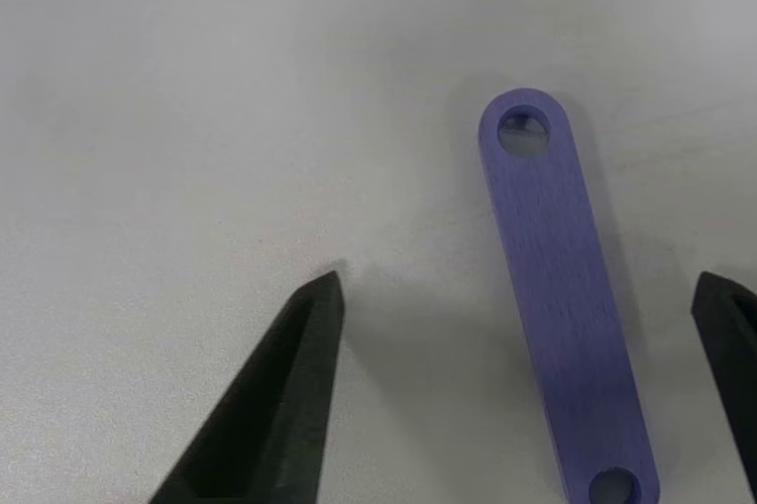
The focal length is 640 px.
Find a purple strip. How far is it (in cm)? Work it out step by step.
Pixel: (569, 309)
Edges: (522, 324), (615, 300)
Apparent size = √((615 − 522)² + (324 − 300)²) = 96 px
Physical size ≈ 1.9 cm
Depth = focal length × physical size / apparent size = 640 × 1.9 / 96 = 12.7 cm
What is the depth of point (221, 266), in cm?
13.0
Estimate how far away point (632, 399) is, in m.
0.12
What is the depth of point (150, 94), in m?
0.13
